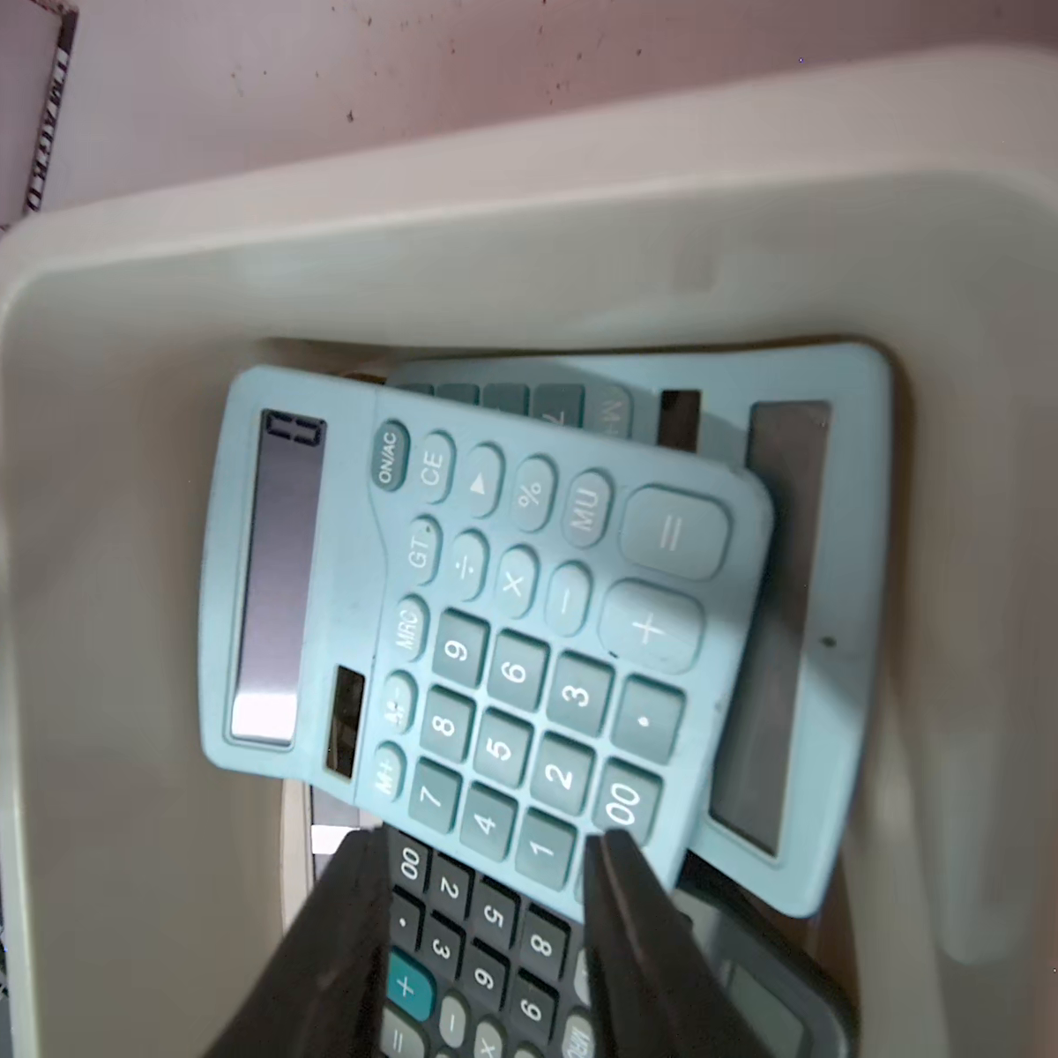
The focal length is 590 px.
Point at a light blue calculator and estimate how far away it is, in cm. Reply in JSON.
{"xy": [482, 585], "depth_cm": 15.9}
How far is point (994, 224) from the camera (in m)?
0.066
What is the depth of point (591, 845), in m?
0.087
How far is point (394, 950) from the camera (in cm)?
20.9
